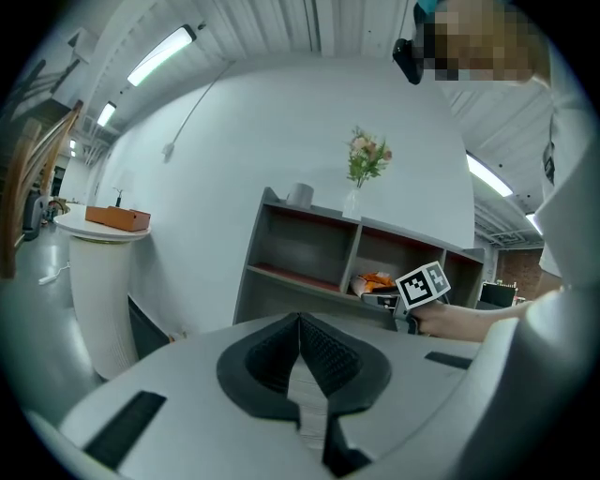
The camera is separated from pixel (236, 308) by 429 mm.
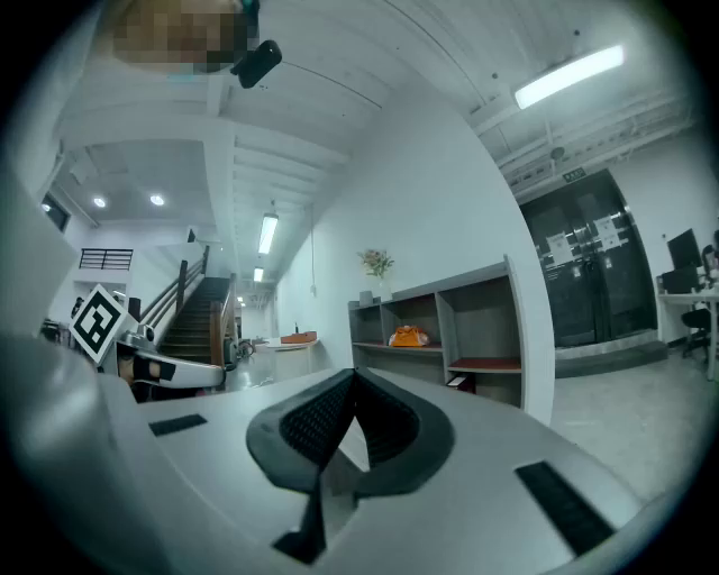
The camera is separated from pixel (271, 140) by 1268 mm.
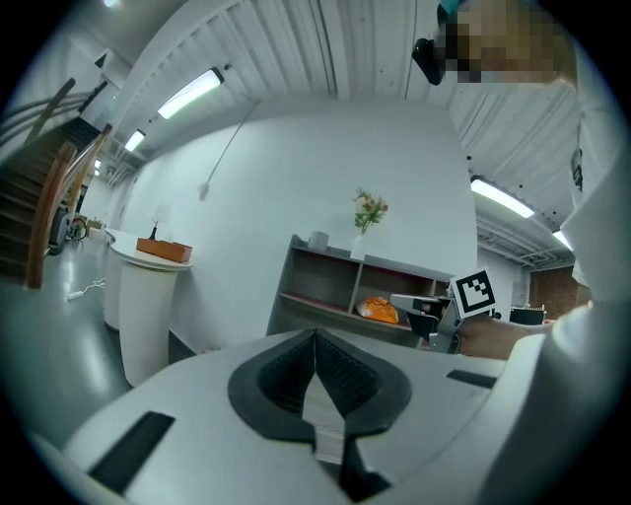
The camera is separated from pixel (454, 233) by 630 mm.
